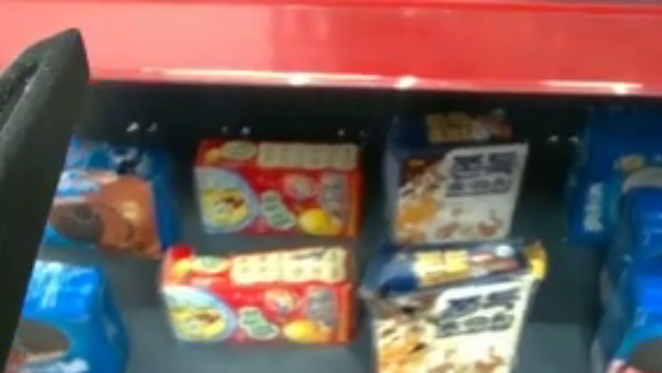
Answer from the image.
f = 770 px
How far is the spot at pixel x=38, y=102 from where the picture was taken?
Close to 10.6 cm.
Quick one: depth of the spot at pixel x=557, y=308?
Its depth is about 64.7 cm.
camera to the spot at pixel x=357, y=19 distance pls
Depth: 30.7 cm.
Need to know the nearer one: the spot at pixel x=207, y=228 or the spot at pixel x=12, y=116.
The spot at pixel x=12, y=116 is closest.
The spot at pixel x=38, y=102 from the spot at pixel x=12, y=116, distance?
Roughly 0.4 cm.
